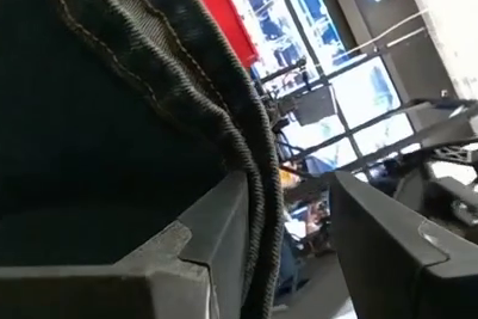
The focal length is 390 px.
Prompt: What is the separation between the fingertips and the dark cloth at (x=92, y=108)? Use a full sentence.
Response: From the end effector fingertips to the dark cloth at (x=92, y=108) it is 2.7 in.

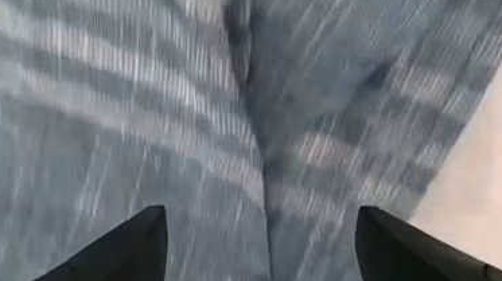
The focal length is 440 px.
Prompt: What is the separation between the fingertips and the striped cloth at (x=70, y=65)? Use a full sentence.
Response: From the end effector fingertips to the striped cloth at (x=70, y=65) it is 3.3 in.

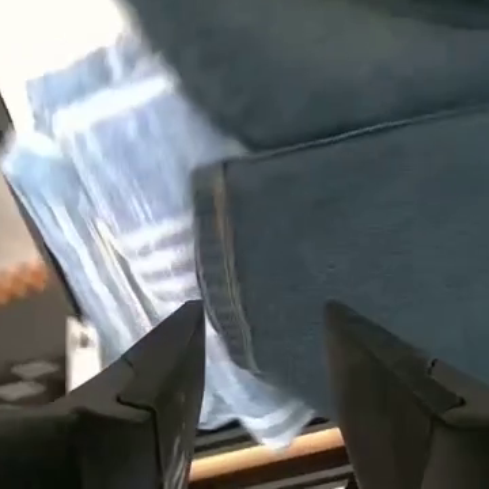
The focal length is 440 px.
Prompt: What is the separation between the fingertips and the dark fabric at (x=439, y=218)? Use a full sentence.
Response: From the end effector fingertips to the dark fabric at (x=439, y=218) it is 5.5 in.

